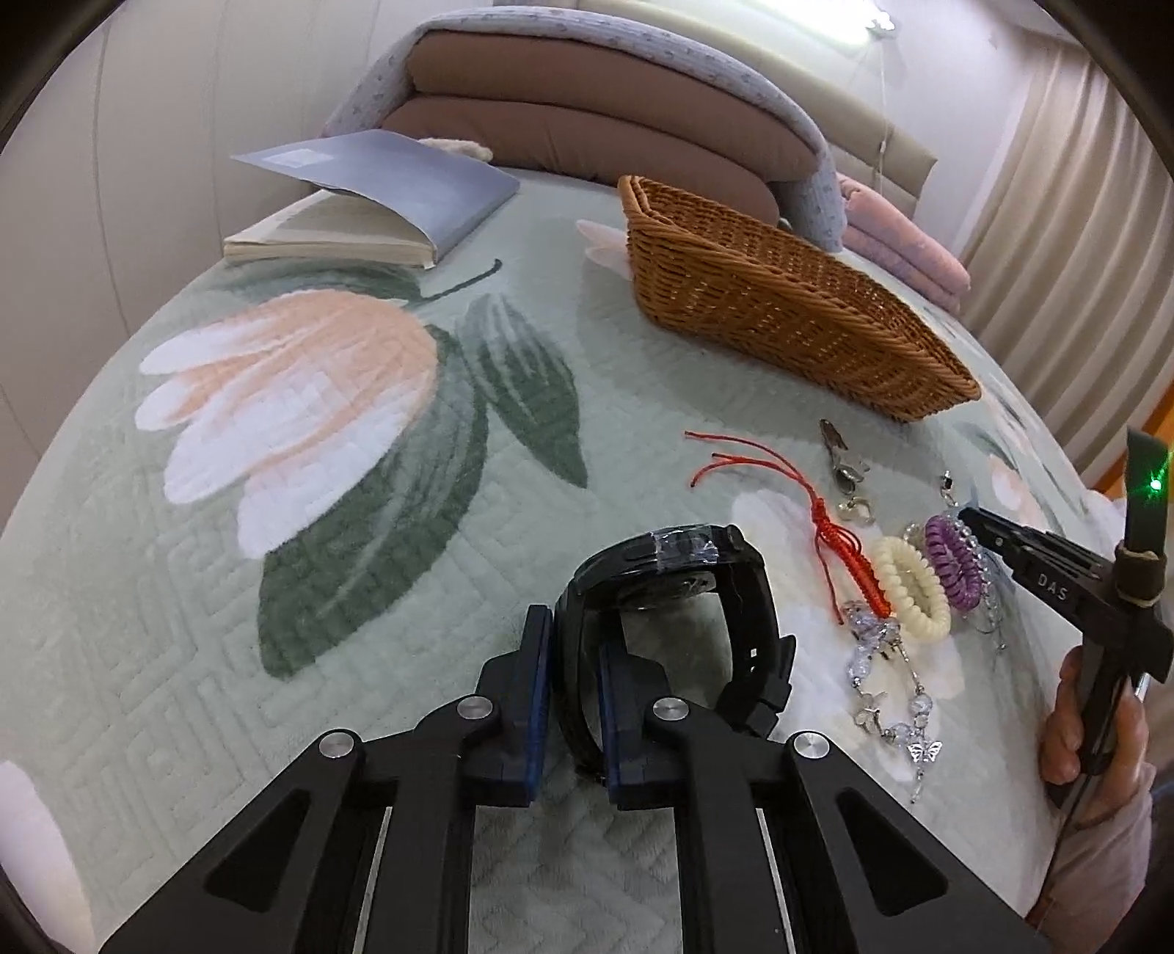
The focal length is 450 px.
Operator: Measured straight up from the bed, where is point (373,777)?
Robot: Around 38 millimeters
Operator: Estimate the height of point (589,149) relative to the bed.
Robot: Around 49 millimeters
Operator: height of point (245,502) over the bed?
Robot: Around 0 millimeters
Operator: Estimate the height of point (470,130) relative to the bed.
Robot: Around 50 millimeters
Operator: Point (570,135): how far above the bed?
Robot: Around 64 millimeters
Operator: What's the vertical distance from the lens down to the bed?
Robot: Around 118 millimeters
